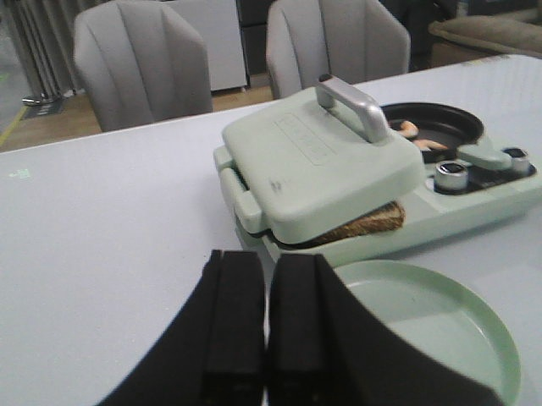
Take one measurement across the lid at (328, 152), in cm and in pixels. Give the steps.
True span ≈ 17.9 cm
Edge pixels: (232, 202), (386, 123)
Span in pixels = √((386 − 232)² + (202 − 123)²) = 173 px
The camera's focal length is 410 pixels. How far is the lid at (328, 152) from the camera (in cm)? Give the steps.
Depth = focal length × true span ÷ span in pixels = 410 × 17.9 ÷ 173 = 42.4 cm
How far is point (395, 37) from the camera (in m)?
1.35
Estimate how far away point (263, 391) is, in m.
0.08
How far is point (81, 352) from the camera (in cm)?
38.6
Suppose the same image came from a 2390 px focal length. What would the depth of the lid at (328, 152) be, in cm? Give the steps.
Depth = focal length × true span ÷ span in pixels = 2390 × 17.9 ÷ 173 = 247.3 cm
